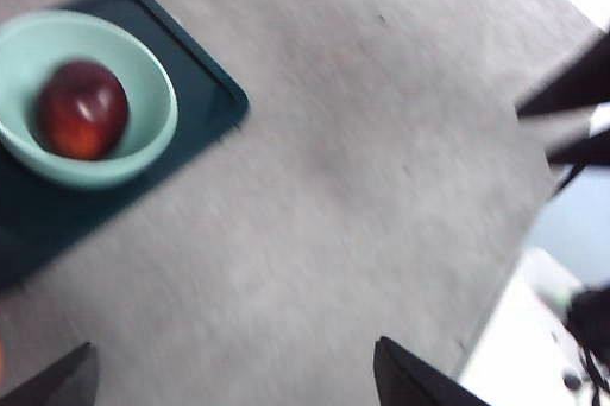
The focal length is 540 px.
Which half of the photo should I crop off to keep the plum, left or right?
(a) right
(b) left
a

The plum would linger in the frame longest under a pan in which direction, right or left?
(a) left
(b) right
a

Pulling the bowl at (148,73) toward the side edge of the photo it's farthest from: left or right?
(a) right
(b) left
a

Moving sideways, through which edge could the bowl at (148,73) leave the frame after the shorter trip: left or right?
(a) left
(b) right
a

